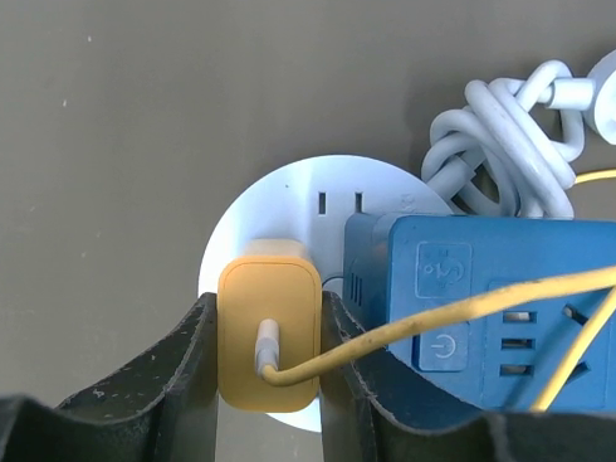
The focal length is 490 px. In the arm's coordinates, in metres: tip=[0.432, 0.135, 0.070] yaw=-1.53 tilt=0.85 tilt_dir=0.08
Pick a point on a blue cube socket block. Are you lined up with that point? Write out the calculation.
Blue cube socket block: pixel (409, 263)
Going straight down, the gripper lands at: (272, 303)
Error right in the image: about 0.034 m
Error up in the image: about 0.015 m
Image right, in the arm's axes = (cos(yaw), sin(yaw)) = (cos(-1.53), sin(-1.53)) = (0.041, -0.999)
Image up, in the arm's axes = (-sin(yaw), cos(yaw)) = (0.999, 0.041)
Move = error right * image right + error up * image up = 0.034 * (0.041, -0.999) + 0.015 * (0.999, 0.041) = (0.016, -0.033) m
New position = tip + move = (0.432, 0.135) + (0.016, -0.033) = (0.448, 0.102) m
Distance to move = sqrt(0.016^2 + (-0.033)^2) = 0.037 m
Lined up (within 0.02 m)? 0.037 >= 0.02, so no
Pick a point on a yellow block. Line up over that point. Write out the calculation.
Yellow block: pixel (273, 282)
Going straight down, the gripper lands at: (272, 303)
Error right in the image: about 0.001 m
Error up in the image: about 0.009 m
Image right, in the arm's axes = (cos(yaw), sin(yaw)) = (cos(-1.53), sin(-1.53)) = (0.041, -0.999)
Image up, in the arm's axes = (-sin(yaw), cos(yaw)) = (0.999, 0.041)
Move = error right * image right + error up * image up = 0.001 * (0.041, -0.999) + 0.009 * (0.999, 0.041) = (0.009, -0.001) m
New position = tip + move = (0.432, 0.135) + (0.009, -0.001) = (0.441, 0.134) m
Distance to move = sqrt(0.009^2 + (-0.001)^2) = 0.009 m
Already lined up (within 0.02 m)? 0.009 < 0.02, so yes
